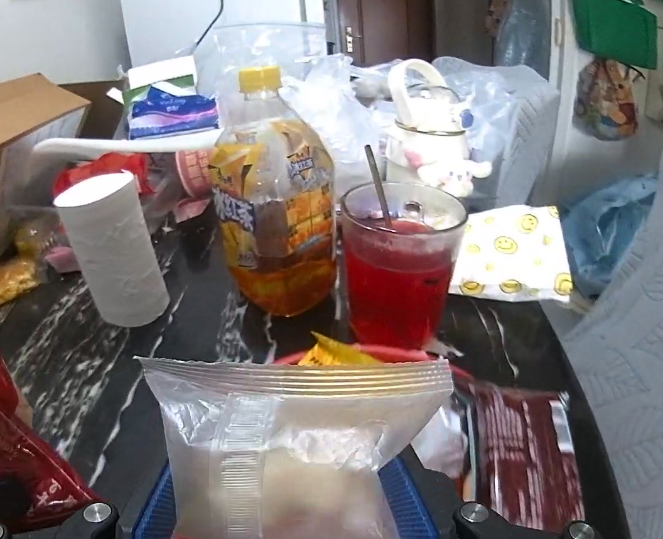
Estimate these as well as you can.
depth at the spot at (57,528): 5.1 centimeters
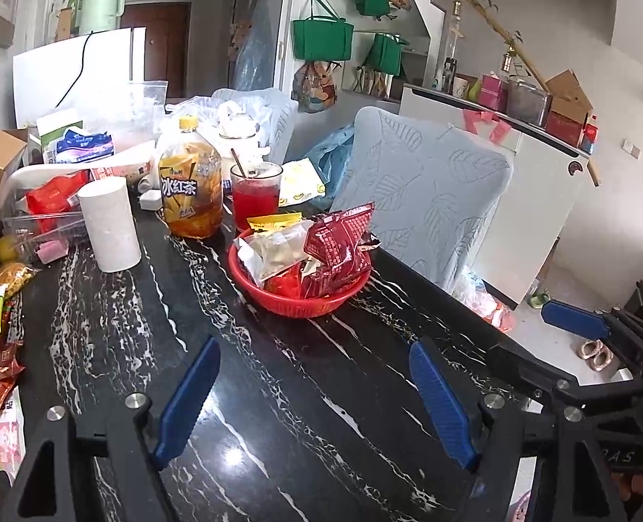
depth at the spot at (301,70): 184.6 centimeters
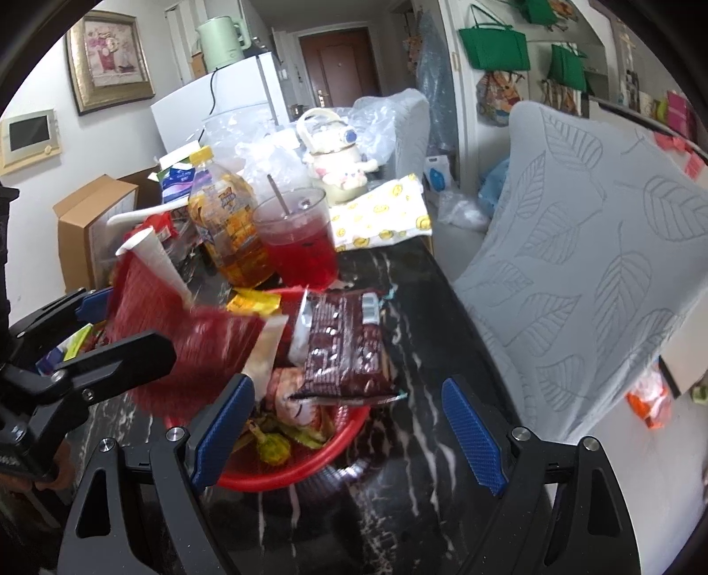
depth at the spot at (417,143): 44.7 centimeters
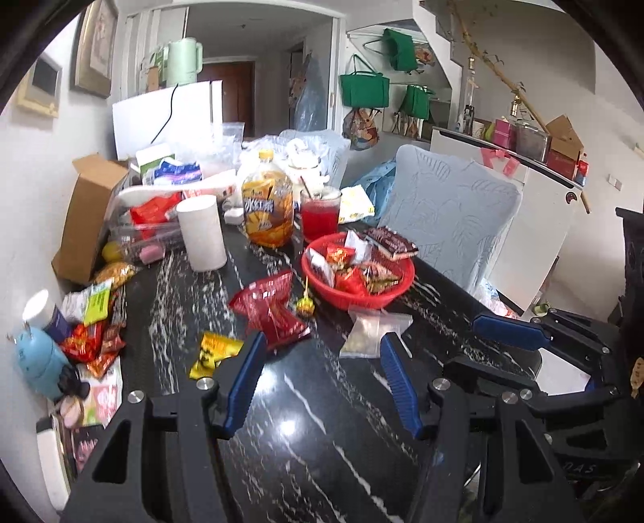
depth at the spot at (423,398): 6.8 centimeters
